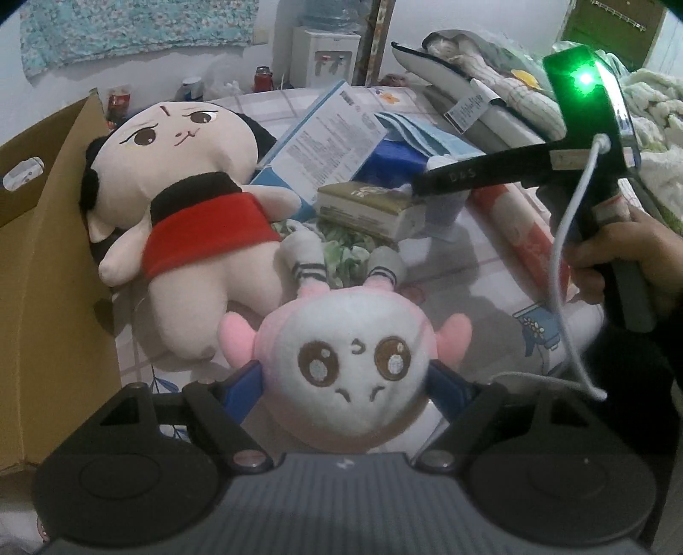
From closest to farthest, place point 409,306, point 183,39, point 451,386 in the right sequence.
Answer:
point 451,386 < point 409,306 < point 183,39

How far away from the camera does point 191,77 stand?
4.032 ft

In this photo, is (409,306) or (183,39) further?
(183,39)

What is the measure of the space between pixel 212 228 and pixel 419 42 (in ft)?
6.538

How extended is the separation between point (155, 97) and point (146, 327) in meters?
1.648

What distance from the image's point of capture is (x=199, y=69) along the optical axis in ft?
3.990

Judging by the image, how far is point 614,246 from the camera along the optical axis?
0.138 meters

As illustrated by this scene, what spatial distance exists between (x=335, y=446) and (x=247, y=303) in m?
0.116

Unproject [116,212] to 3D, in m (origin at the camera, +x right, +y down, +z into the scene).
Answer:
(-0.159, -0.052, 0.177)

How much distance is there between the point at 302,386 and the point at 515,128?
437mm

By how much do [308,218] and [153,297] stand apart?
141 mm

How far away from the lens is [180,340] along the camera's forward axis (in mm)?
174

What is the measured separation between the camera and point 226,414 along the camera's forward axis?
0.076 m

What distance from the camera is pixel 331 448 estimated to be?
4.67 inches

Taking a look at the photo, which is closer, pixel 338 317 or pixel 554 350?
pixel 338 317

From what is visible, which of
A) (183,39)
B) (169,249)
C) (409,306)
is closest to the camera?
(409,306)

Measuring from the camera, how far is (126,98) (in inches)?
43.51

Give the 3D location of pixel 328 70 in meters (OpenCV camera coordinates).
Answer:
(-0.076, -1.075, 1.321)

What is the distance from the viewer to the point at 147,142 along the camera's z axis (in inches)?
6.78

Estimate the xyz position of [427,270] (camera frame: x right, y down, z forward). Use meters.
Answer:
(0.072, -0.014, 0.271)

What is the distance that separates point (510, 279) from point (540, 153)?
0.482ft

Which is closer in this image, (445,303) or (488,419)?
(488,419)

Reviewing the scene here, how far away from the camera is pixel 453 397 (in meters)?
0.100
